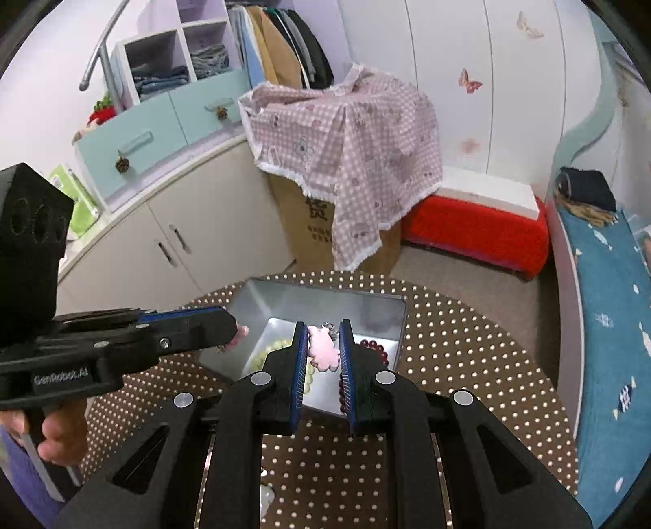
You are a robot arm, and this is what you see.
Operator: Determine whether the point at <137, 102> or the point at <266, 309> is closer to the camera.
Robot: the point at <266, 309>
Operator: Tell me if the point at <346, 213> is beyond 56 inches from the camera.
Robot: nope
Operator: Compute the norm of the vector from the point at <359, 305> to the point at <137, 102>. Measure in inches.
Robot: 37.4 inches
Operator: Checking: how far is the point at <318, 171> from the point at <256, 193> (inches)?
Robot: 14.1 inches
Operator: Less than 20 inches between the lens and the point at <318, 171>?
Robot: nope
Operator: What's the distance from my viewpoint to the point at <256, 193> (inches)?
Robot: 38.9 inches
